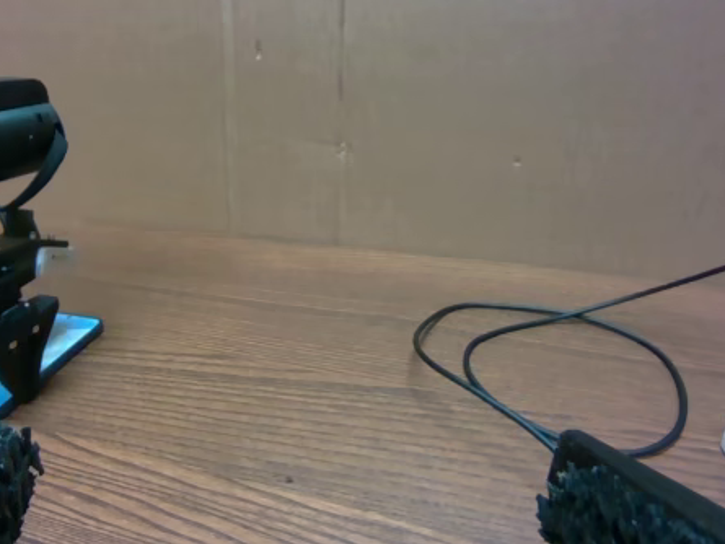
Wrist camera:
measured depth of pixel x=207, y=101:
0.62 meters
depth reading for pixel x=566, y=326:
0.51 meters
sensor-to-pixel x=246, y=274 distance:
0.58 meters
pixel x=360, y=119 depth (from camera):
0.60 meters
